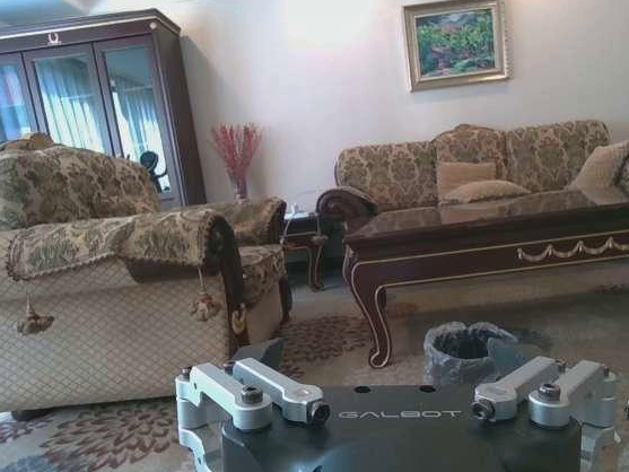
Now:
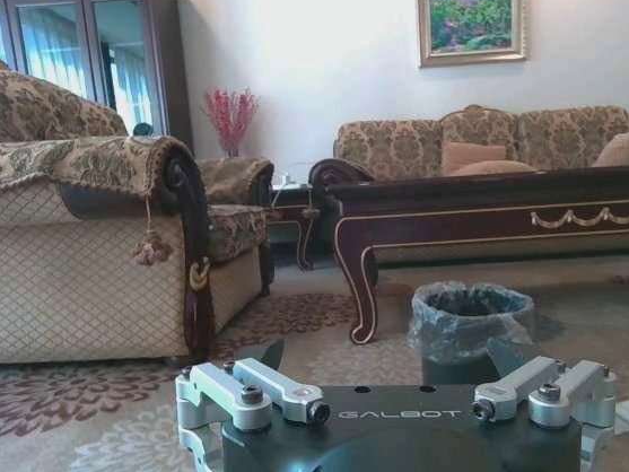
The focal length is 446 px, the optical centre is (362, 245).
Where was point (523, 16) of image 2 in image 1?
[504, 39]
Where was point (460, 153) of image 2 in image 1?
[453, 172]
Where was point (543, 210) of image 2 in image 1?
[527, 246]
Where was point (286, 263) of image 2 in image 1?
[297, 283]
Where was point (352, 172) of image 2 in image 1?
[357, 200]
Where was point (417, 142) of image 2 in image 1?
[412, 164]
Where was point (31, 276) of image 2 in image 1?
[97, 329]
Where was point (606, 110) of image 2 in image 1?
[587, 124]
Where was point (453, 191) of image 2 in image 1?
[450, 235]
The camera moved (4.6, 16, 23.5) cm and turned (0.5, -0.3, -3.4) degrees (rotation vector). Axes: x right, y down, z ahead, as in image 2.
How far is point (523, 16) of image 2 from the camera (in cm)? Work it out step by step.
In image 1: (504, 39)
Lens distortion: small
With the camera's turn undone = (504, 39) rotated by (-0.5, 0.3, 3.4) degrees = (518, 52)
Disparity in y = 52 - 16 = 36 px
Pixels from centre = 52 - 245 = -193 px
Depth = (focal length * move down - pixels from centre * move ahead) / disparity = (446 * 16 - (-193) * 23.5) / 36 = (7136 - (-4535.5)) / 36 = 11671.5 / 36 = 324.2 cm
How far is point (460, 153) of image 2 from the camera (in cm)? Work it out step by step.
In image 1: (453, 172)
Lens distortion: small
With the camera's turn undone = (453, 172) rotated by (-0.5, 0.3, 3.4) degrees = (459, 181)
Disparity in y = 181 - 153 = 28 px
Pixels from centre = 181 - 245 = -64 px
Depth = (focal length * move down - pixels from centre * move ahead) / disparity = (446 * 16 - (-64) * 23.5) / 28 = (7136 - (-1504)) / 28 = 8640 / 28 = 308.6 cm
